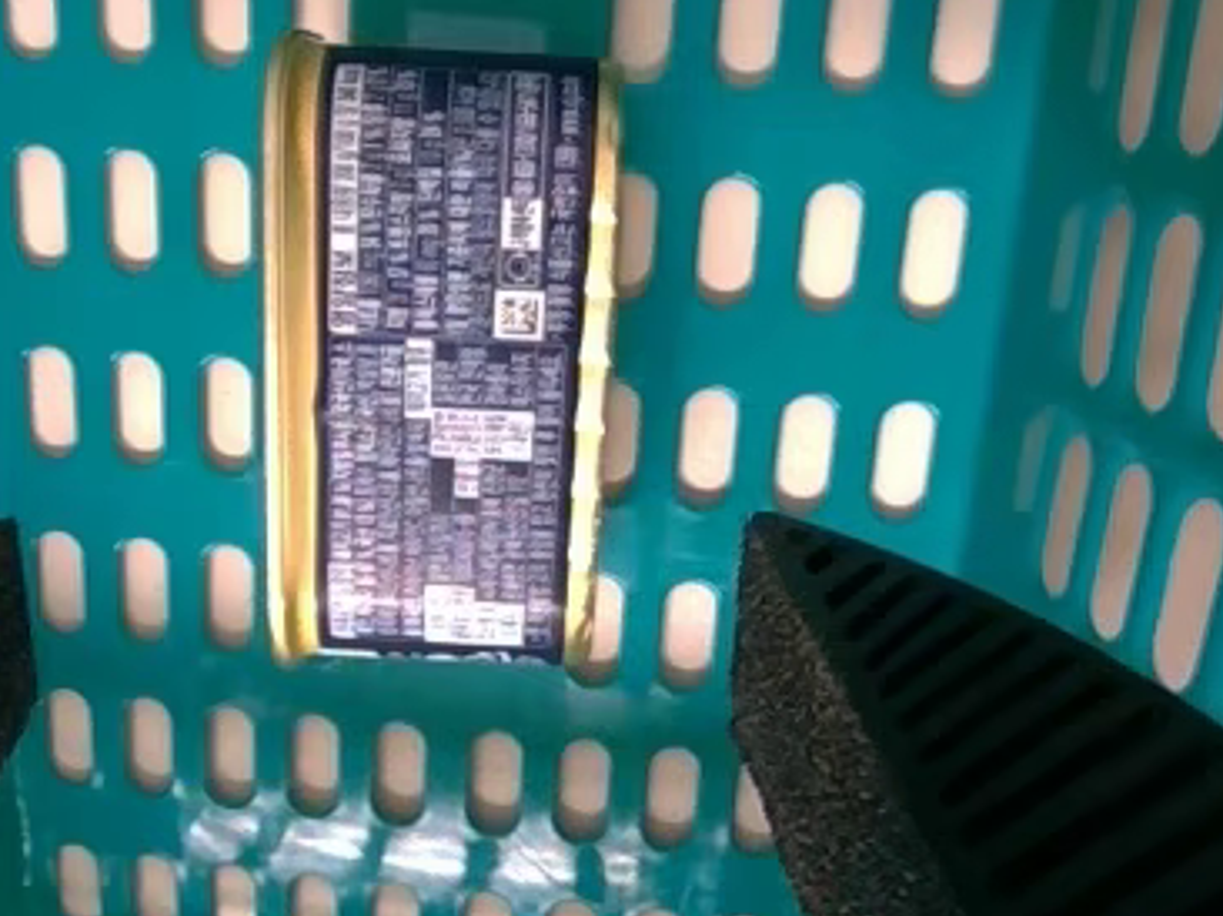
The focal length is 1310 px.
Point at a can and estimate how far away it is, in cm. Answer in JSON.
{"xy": [439, 182], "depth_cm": 18.4}
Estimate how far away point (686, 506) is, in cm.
24.9
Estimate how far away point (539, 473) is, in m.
0.196
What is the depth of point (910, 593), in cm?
11.6
